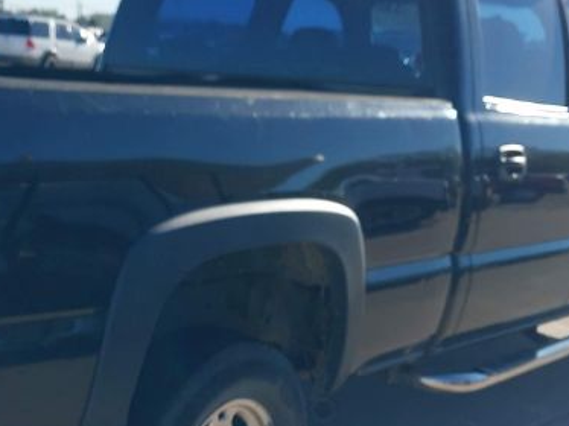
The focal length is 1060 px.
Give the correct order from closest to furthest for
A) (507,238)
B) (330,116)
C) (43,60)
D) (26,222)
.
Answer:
(26,222) → (330,116) → (507,238) → (43,60)

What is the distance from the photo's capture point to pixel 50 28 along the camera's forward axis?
32.5 meters

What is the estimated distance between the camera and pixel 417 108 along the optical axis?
3.71 meters

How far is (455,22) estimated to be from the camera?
408 centimetres

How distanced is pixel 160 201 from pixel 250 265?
489 mm

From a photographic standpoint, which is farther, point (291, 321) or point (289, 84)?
point (289, 84)

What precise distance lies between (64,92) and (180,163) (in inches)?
14.9

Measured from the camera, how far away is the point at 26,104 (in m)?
2.42

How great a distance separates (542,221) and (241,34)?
1.47m

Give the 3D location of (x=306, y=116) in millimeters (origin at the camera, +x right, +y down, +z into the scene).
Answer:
(62, -283, 3203)

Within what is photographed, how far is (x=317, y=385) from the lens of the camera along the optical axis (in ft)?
11.7

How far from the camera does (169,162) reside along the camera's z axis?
2726mm

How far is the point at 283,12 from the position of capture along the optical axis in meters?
4.53

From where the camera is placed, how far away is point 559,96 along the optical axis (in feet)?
15.6

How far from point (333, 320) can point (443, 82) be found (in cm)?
105

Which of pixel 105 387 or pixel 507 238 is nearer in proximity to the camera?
pixel 105 387

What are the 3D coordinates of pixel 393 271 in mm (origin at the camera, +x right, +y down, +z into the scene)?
(367, 201, 3675)

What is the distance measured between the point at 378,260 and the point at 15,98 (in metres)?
1.55

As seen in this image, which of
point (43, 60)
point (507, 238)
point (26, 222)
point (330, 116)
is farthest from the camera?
point (43, 60)

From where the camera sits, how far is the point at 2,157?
234 centimetres

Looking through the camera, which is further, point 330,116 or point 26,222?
point 330,116

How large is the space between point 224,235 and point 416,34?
5.44ft

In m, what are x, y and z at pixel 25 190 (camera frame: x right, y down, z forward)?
(-0.59, -0.05, 2.39)
